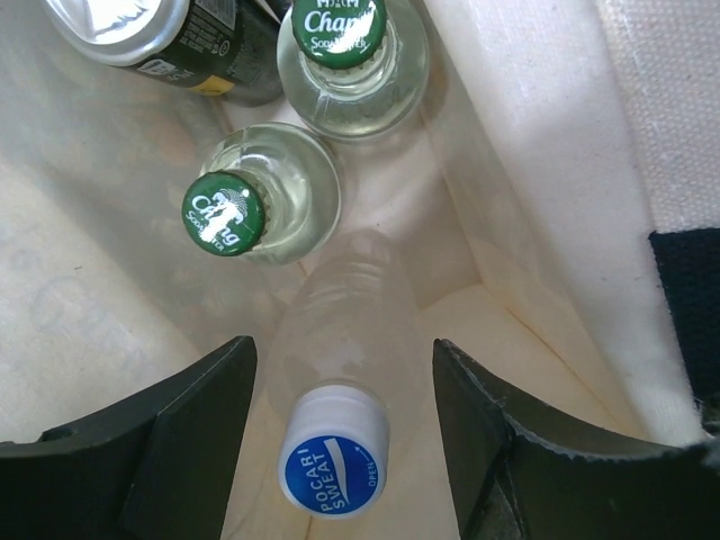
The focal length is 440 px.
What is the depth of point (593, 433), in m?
0.073
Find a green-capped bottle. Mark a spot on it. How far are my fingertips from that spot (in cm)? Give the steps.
Where the fingertips would meet: pixel (342, 346), depth ≈ 14.8 cm
Green-capped bottle: pixel (353, 56), depth ≈ 12.5 cm
Ahead = object depth - fingertip depth = 12.5 - 14.8 = -2.3 cm
Right of the fingertips ≈ 0.4 cm
Down from the fingertips ≈ -8.7 cm
Total distance = √(ahead² + right² + down²) = √((-2.3)² + 0.4² + (-8.7)²) = 9.0 cm
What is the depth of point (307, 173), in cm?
18.4
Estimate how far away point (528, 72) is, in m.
0.088
